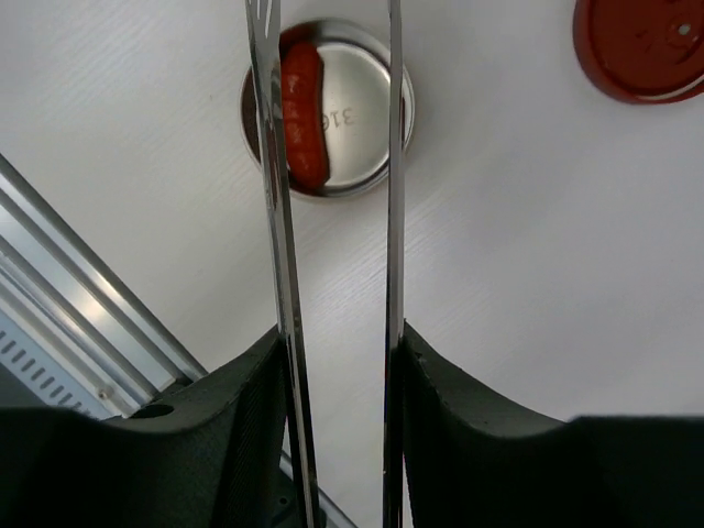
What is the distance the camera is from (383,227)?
33.8 centimetres

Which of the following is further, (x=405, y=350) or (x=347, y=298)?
(x=347, y=298)

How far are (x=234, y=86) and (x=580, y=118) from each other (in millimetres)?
254

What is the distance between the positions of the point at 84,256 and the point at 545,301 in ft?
1.244

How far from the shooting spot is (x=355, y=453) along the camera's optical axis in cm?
39.3

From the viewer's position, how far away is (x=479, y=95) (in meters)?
0.311

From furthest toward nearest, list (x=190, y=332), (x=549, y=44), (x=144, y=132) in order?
(x=190, y=332) → (x=144, y=132) → (x=549, y=44)

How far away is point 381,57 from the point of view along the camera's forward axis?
0.296m

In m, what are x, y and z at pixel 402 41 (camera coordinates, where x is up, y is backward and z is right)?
(0.158, -0.299, 0.035)

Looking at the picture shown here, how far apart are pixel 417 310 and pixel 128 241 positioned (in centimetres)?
24.1

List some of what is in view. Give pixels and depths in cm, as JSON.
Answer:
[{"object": "steel tin", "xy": [369, 122], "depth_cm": 31.2}]

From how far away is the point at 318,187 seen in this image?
0.309m

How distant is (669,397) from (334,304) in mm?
302

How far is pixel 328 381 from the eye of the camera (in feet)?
1.228

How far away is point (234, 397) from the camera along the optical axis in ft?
0.268

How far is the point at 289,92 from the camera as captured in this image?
28.0 cm

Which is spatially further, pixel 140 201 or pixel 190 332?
pixel 190 332

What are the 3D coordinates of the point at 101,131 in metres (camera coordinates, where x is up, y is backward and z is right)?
(0.103, -0.324, -0.190)
